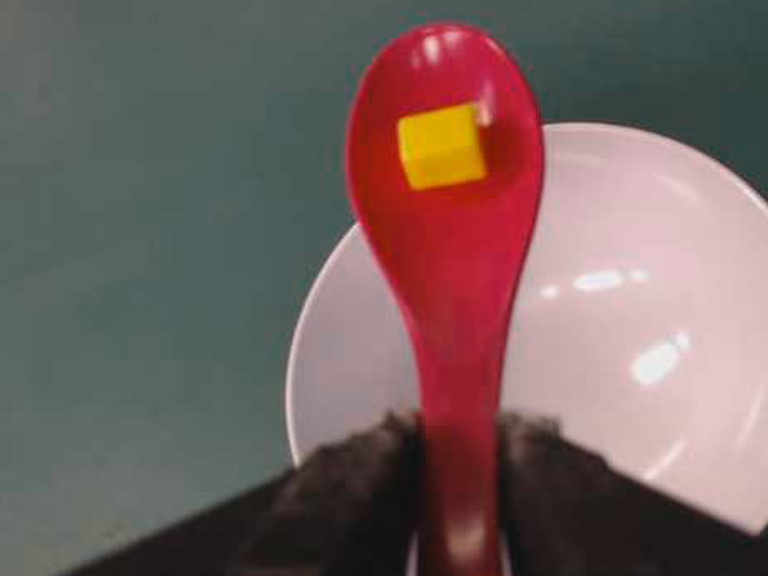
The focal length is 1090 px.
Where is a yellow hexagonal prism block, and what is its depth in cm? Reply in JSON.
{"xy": [441, 147], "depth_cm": 17.4}
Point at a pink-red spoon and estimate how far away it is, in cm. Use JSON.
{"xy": [448, 236], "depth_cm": 17.6}
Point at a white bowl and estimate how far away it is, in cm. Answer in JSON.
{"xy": [680, 319], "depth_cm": 34.9}
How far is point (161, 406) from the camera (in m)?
0.414
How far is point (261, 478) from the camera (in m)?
0.391
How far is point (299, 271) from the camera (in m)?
0.419
